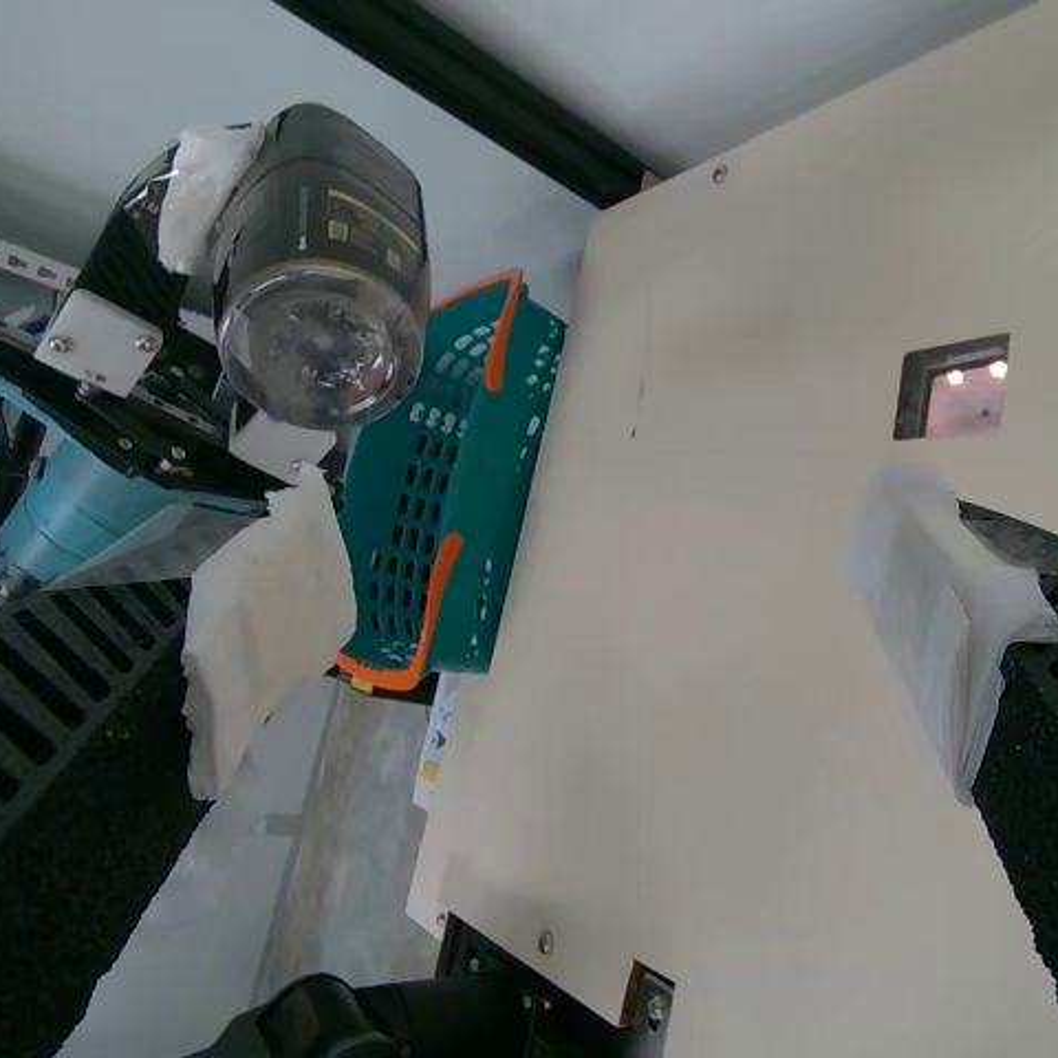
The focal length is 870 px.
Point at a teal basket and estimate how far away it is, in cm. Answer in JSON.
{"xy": [490, 417], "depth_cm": 72.6}
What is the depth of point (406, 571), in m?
0.918
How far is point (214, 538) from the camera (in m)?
0.094
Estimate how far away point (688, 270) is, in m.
0.646
